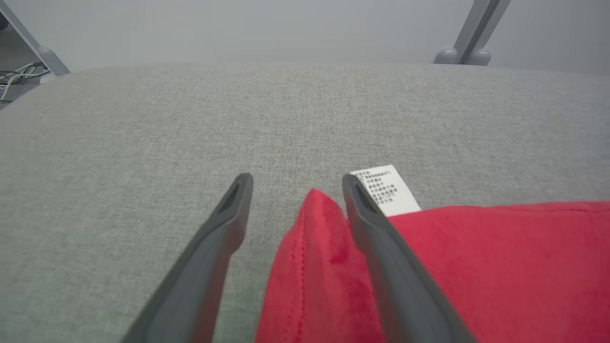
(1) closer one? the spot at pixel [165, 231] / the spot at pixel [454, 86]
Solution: the spot at pixel [165, 231]
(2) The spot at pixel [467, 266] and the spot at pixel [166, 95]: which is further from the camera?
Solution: the spot at pixel [166, 95]
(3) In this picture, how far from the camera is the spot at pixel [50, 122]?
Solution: 191 mm
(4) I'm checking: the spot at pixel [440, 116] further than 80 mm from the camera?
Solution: yes
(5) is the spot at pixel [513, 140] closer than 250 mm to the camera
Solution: yes
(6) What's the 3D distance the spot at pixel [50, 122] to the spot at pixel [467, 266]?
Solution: 313 mm
